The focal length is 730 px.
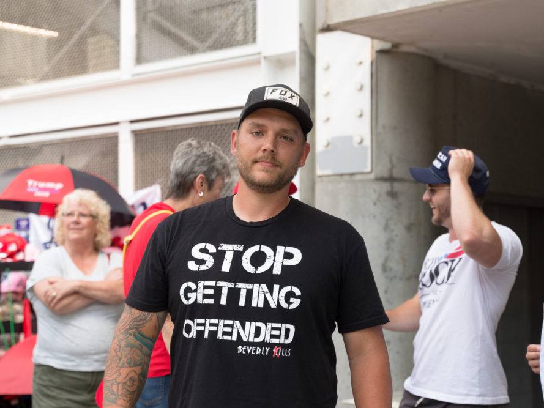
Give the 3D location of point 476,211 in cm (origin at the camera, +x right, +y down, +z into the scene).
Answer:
(102, 4, 365)

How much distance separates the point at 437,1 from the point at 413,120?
4.30 ft

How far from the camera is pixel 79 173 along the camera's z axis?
20.9 feet

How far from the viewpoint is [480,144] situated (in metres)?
6.15

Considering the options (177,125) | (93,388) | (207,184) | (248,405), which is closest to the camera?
(248,405)

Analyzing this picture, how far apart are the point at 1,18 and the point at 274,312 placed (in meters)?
7.89

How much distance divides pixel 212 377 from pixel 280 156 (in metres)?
0.78

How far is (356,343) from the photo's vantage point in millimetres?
2489

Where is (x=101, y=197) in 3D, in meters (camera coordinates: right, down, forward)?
(-1.41, -0.05, 6.02)

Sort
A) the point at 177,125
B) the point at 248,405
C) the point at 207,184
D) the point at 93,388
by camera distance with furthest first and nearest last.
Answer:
the point at 177,125 → the point at 93,388 → the point at 207,184 → the point at 248,405

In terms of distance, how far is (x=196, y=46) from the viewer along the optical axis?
726cm

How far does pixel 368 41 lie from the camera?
17.5 ft

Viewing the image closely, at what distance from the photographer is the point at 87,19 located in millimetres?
8142

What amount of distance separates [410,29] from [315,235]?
278 cm

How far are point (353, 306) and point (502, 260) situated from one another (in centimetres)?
149

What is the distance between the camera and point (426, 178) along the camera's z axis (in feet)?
13.4

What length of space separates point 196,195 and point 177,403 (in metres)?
1.69

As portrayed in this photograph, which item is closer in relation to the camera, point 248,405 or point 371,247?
point 248,405

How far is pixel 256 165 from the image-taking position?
2.52m

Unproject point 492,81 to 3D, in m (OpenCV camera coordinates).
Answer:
(1.88, -1.05, 6.20)

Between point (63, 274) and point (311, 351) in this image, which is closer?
point (311, 351)

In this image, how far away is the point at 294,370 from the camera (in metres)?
2.32

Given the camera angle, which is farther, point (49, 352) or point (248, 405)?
point (49, 352)
